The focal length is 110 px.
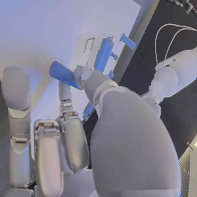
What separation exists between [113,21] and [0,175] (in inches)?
13.17

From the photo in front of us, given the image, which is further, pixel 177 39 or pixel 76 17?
pixel 177 39

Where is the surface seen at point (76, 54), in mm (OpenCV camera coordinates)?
(-33, -54, 156)

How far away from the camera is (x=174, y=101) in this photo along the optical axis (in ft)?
3.107

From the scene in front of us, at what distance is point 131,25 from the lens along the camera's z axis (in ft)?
1.056

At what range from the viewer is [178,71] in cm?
33.2

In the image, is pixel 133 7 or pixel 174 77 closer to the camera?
pixel 133 7

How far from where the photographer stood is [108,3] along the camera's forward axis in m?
0.154

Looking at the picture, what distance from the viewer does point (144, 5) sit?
333 millimetres

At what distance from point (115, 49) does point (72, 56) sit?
18.6cm

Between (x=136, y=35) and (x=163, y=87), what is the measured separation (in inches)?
10.03

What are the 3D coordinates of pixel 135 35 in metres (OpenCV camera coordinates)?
(0.174, -0.238, 0.460)

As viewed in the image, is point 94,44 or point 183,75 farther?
point 183,75

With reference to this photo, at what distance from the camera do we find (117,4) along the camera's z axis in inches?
6.98

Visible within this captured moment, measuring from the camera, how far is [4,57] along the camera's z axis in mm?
67

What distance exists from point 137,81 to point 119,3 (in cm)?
76.0

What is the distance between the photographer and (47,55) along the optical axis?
0.112m
